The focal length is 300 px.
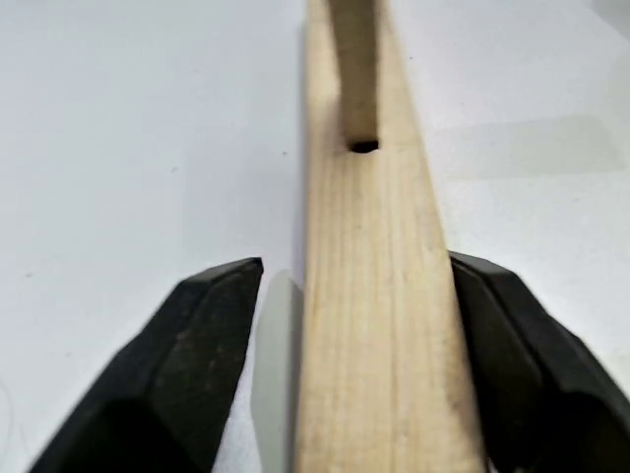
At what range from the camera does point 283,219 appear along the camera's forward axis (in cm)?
12.0

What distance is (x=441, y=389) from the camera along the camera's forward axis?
0.067 metres

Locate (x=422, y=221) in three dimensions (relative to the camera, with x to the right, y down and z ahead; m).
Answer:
(0.029, -0.009, 0.087)

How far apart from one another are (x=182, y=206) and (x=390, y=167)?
9.0 centimetres

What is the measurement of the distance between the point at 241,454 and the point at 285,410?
16mm

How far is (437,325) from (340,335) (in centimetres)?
2.4

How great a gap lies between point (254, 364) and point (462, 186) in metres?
0.102

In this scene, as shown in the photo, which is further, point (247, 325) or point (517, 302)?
point (247, 325)

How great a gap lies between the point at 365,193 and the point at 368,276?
0.088ft

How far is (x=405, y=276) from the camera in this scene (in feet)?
0.260

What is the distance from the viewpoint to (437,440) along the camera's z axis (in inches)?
2.49

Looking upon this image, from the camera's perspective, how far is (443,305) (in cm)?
7.5

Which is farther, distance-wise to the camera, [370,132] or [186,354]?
[370,132]

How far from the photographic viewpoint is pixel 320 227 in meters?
0.090

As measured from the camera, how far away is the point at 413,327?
0.241 feet

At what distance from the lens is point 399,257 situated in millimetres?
82

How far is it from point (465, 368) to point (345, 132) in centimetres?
7.5

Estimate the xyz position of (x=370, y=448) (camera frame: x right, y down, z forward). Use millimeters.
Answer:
(10, 42, 63)

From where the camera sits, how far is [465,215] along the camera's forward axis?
0.114 metres

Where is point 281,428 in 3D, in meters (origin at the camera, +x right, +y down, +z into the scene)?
(-0.012, 0.050, 0.085)
